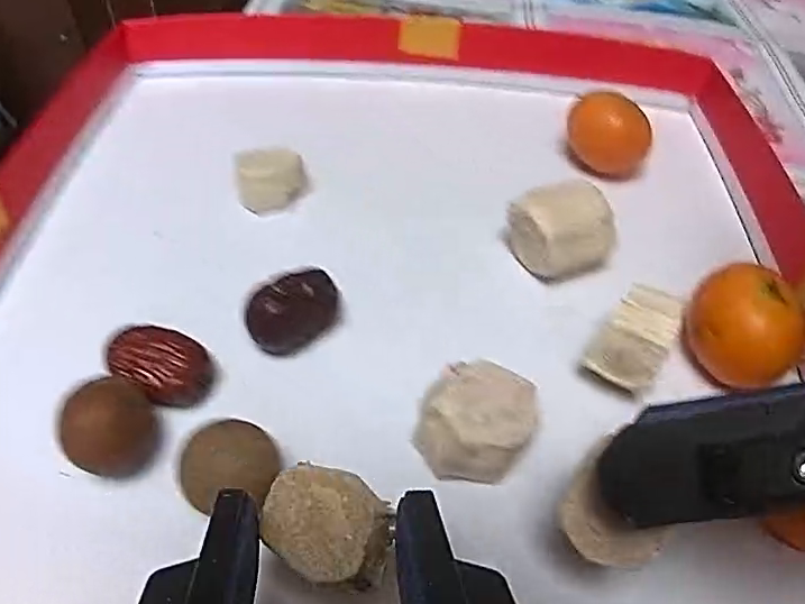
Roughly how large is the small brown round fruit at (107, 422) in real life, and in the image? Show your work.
True span ≈ 2.3 cm
Edges: (107, 376), (107, 476)
Span in pixels = 476 - 376 = 100 px
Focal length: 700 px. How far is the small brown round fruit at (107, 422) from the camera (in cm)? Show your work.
Depth = focal length * true span / span in pixels = 700 * 2.3 / 100 = 16.1 cm
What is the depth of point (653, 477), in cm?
10.8
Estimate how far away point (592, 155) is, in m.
0.23
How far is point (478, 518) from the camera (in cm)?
15.1
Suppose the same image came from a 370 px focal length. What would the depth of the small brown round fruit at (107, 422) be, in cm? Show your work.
Depth = focal length * true span / span in pixels = 370 * 2.3 / 100 = 8.5 cm
